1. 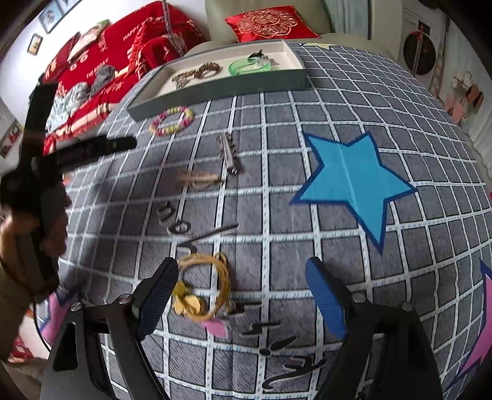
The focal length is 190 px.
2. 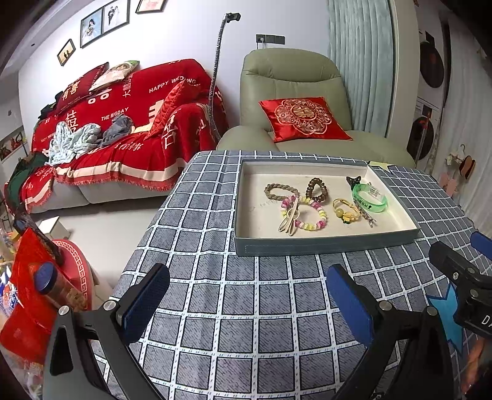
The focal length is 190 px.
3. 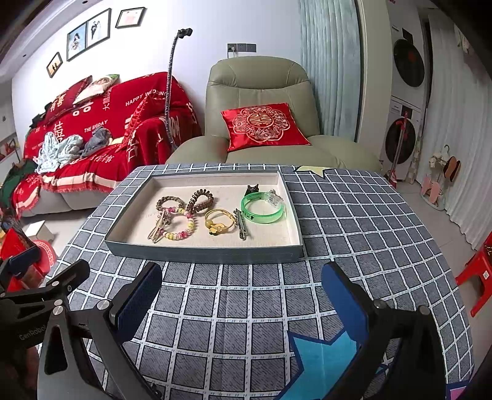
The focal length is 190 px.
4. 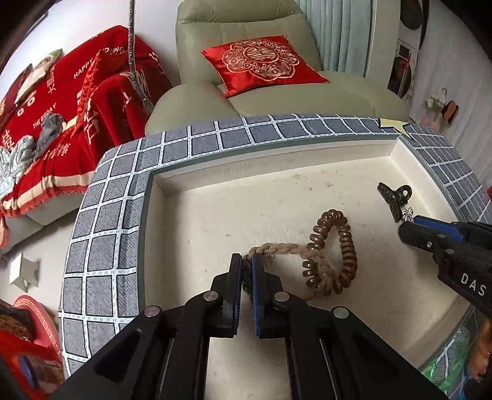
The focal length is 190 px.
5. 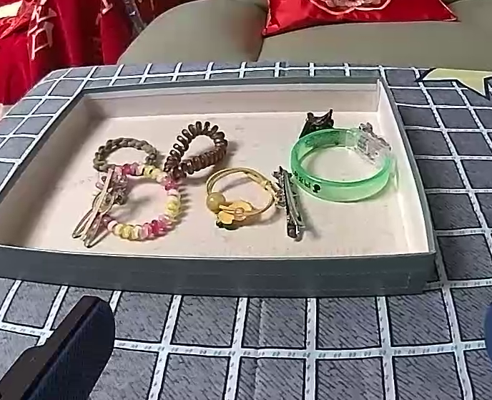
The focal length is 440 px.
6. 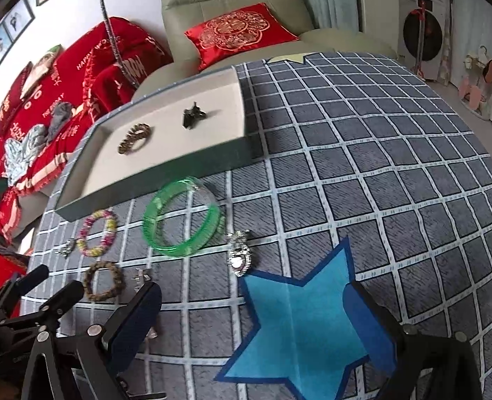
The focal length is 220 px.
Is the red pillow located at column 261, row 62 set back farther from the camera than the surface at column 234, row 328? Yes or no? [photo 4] Yes.
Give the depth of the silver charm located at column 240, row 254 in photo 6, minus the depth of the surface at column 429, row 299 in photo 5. -2.9 inches.
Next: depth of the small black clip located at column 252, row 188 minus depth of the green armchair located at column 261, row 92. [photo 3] Roughly -28.3 inches.
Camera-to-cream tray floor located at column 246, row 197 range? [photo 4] Roughly 6.5 inches.
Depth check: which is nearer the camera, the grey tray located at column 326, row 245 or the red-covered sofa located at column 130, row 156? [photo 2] The grey tray.
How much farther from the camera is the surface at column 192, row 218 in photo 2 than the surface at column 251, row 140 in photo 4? 2.6 inches.
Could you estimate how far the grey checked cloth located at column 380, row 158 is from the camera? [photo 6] Roughly 6.9 inches.
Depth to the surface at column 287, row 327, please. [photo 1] Roughly 4.3 inches.
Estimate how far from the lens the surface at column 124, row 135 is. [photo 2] Roughly 42.1 inches.
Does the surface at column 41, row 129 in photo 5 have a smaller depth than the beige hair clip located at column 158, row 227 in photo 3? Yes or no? No.
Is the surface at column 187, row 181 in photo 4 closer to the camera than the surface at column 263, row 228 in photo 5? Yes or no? Yes.
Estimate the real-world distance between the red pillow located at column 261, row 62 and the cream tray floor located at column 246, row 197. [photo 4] Roughly 26.4 inches.
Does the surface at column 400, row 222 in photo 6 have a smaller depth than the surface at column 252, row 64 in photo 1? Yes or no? Yes.
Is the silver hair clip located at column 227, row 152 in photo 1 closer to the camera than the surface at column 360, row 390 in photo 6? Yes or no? No.
